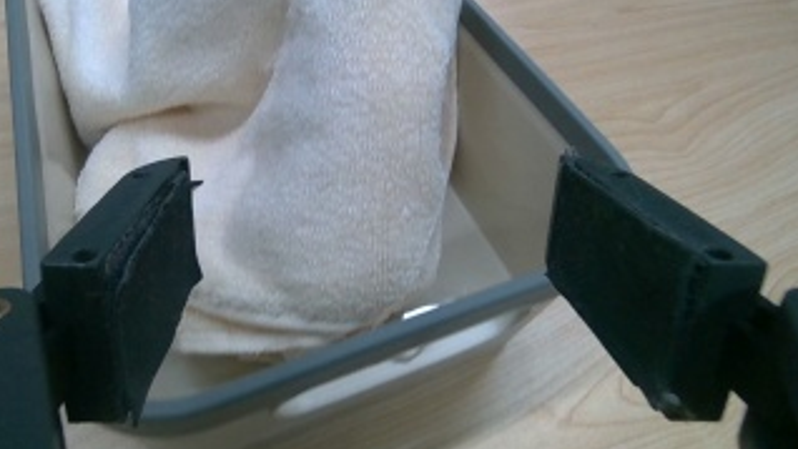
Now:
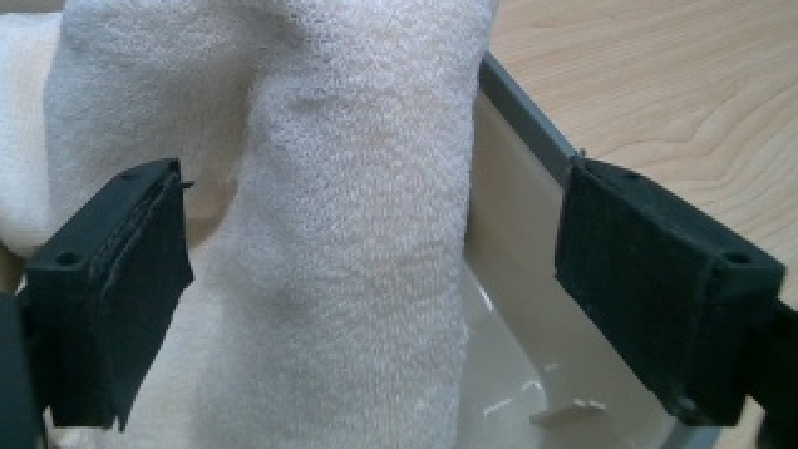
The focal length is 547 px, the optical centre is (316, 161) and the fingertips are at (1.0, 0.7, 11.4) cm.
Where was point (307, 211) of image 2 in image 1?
[329, 56]
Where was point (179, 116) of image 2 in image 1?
[236, 2]
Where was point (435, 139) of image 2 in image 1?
[424, 10]
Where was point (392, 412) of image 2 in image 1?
[382, 213]
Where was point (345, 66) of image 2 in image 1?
out of view
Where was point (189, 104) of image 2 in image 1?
out of view
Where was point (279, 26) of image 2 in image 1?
out of view
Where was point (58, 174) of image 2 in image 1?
[140, 49]
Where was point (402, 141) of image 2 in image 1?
[400, 8]
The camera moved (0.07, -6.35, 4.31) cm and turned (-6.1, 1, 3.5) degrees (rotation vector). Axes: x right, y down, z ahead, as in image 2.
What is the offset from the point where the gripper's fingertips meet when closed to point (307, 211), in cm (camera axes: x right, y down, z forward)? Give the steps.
In image 1: (329, 56)
Lens distortion: small
Corrected for the turn = (329, 56) rotated by (6.1, -1, -3.5) degrees = (311, -6)
Parallax in y = -6 - 211 = -217 px
Pixels from centre = -6 - 161 = -167 px
Depth = (focal length * move down - pixels from centre * move ahead) / parallax = (547 * (-6.35) - (-167) * 4.31) / (-217) = (-3473.45 - (-719.77)) / (-217) = -2753.68 / (-217) = 12.7 cm
Right of the camera = (x - centre x) * depth / focal length = (307 - 316) * 12.7 / 547 = -0.2 cm
Down from the camera = (y - centre y) * depth / focal length = (211 - 161) * 12.7 / 547 = 1.2 cm
From the fingertips = (right, down, depth) - fingertips = (-0.2, 1.2, 12.7) - (1.0, 0.7, 11.4) = (-1.2, 0.5, 1.3) cm
Would closing now pinch that exact spot? maybe
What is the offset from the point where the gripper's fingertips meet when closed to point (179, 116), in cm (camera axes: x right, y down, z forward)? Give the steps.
In image 1: (236, 2)
Lens distortion: small
Corrected for the turn = (236, 2) rotated by (6.1, -1, -3.5) degrees = (211, -58)
Parallax in y = -58 - 116 = -174 px
Pixels from centre = -58 - 161 = -219 px
Depth = (focal length * move down - pixels from centre * move ahead) / parallax = (547 * (-6.35) - (-219) * 4.31) / (-174) = (-3473.45 - (-943.89)) / (-174) = -2529.56 / (-174) = 14.5 cm
Right of the camera = (x - centre x) * depth / focal length = (179 - 316) * 14.5 / 547 = -3.6 cm
Down from the camera = (y - centre y) * depth / focal length = (116 - 161) * 14.5 / 547 = -1.2 cm
From the fingertips = (right, down, depth) - fingertips = (-3.6, -1.2, 14.5) - (1.0, 0.7, 11.4) = (-4.6, -1.9, 3.1) cm
Would closing now pinch that exact spot? no
